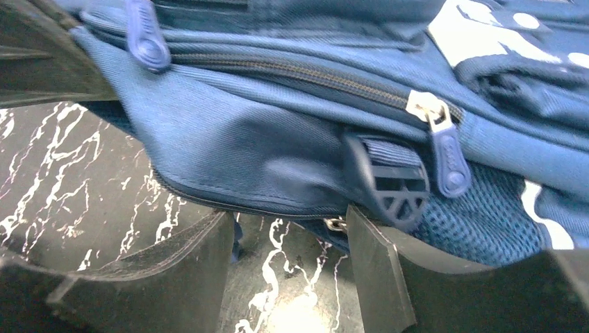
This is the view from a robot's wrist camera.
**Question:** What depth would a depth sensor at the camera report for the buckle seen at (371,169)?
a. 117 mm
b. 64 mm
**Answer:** a. 117 mm

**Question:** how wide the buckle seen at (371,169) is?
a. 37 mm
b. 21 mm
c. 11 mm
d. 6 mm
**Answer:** a. 37 mm

